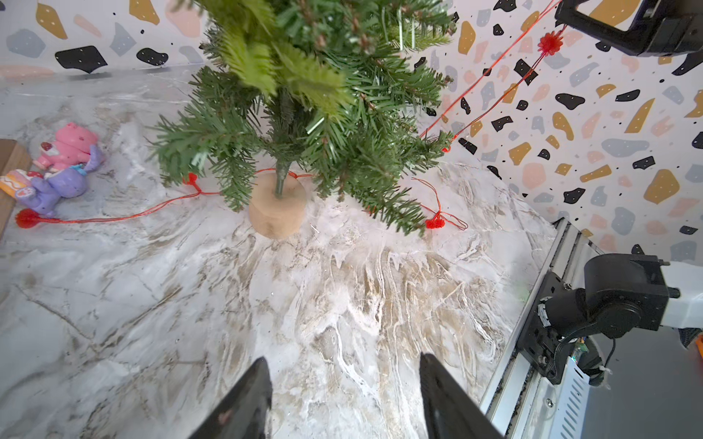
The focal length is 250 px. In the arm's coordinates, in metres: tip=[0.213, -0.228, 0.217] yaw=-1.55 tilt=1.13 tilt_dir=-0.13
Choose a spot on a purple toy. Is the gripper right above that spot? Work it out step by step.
Purple toy: pixel (62, 185)
Going straight down, the gripper lands at: (286, 401)
Gap right in the image ~ -0.267 m
Gap up in the image ~ 0.179 m
Image right, in the arm's axes = (cos(yaw), sin(yaw)) = (cos(-1.55), sin(-1.55)) = (0.021, -1.000)
Image up, in the arm's axes = (-sin(yaw), cos(yaw)) = (1.000, 0.021)
Move = gap right * image right + gap up * image up = -0.267 * (0.021, -1.000) + 0.179 * (1.000, 0.021) = (0.173, 0.271) m
New position = tip + move = (0.213, -0.228) + (0.173, 0.271) = (0.386, 0.043) m
Distance to move = sqrt(0.173**2 + 0.271**2) = 0.322 m
Lined up (within 0.02 m)? 0.322 >= 0.02, so no
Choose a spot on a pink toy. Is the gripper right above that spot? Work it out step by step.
Pink toy: pixel (67, 153)
Going straight down, the gripper lands at: (286, 401)
Gap right in the image ~ -0.292 m
Gap up in the image ~ 0.227 m
Image right, in the arm's axes = (cos(yaw), sin(yaw)) = (cos(-1.55), sin(-1.55)) = (0.021, -1.000)
Image up, in the arm's axes = (-sin(yaw), cos(yaw)) = (1.000, 0.021)
Move = gap right * image right + gap up * image up = -0.292 * (0.021, -1.000) + 0.227 * (1.000, 0.021) = (0.221, 0.297) m
New position = tip + move = (0.213, -0.228) + (0.221, 0.297) = (0.434, 0.069) m
Distance to move = sqrt(0.221**2 + 0.297**2) = 0.370 m
Lined up (within 0.02 m)? 0.370 >= 0.02, so no
